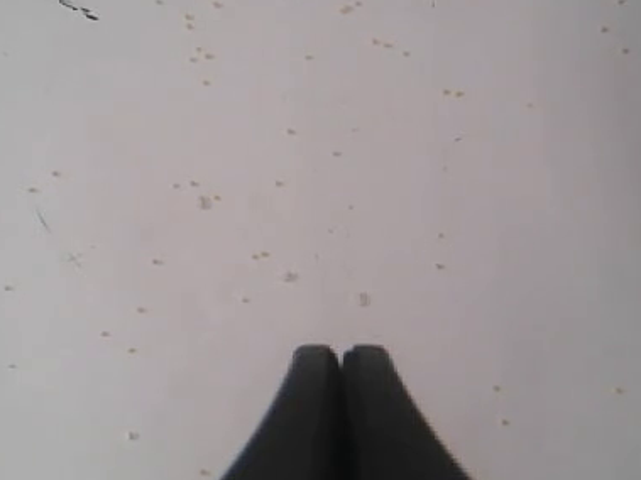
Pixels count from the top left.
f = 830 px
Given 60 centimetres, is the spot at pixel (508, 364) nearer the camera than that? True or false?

true

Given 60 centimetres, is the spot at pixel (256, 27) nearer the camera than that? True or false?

true

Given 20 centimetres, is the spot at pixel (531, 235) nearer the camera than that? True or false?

false

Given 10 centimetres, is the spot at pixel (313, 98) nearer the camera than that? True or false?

false

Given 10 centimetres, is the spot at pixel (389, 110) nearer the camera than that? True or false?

false

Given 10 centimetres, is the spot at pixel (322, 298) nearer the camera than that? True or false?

false

